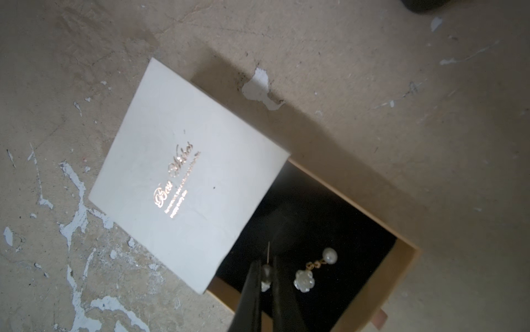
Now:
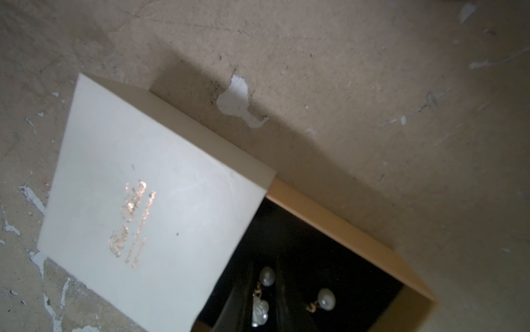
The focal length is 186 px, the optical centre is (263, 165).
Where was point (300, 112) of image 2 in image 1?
[310, 97]
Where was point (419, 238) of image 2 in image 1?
[409, 200]
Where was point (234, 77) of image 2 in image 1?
[257, 69]
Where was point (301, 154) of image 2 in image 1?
[311, 131]
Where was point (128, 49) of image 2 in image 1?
[170, 47]
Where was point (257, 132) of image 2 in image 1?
[275, 114]
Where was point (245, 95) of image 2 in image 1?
[266, 84]
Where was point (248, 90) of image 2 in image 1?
[268, 80]
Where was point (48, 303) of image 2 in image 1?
[71, 274]
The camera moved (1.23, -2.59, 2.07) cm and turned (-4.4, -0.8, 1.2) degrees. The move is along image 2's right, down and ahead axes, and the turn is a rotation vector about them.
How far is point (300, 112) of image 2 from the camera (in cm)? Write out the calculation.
Match in image 1: (310, 97)
Lens distortion: small
With the camera's turn undone = (310, 97) rotated by (4.4, 0.8, -1.2) degrees = (313, 79)
Parallax in y = 79 - 112 = -33 px
Pixels from centre = 79 - 165 = -86 px
Depth = (focal length * move down - pixels from centre * move ahead) / parallax = (186 * (-2.59) - (-86) * 2.07) / (-33) = (-481.74 - (-178.02)) / (-33) = -303.72 / (-33) = 9.2 cm
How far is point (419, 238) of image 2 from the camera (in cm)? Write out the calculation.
Match in image 1: (409, 200)
Lens distortion: small
With the camera's turn undone = (409, 200) rotated by (4.4, 0.8, -1.2) degrees = (412, 183)
Parallax in y = 183 - 238 = -55 px
Pixels from centre = 183 - 165 = 18 px
Depth = (focal length * move down - pixels from centre * move ahead) / parallax = (186 * (-2.59) - 18 * 2.07) / (-55) = (-481.74 - 37.26) / (-55) = -519 / (-55) = 9.4 cm
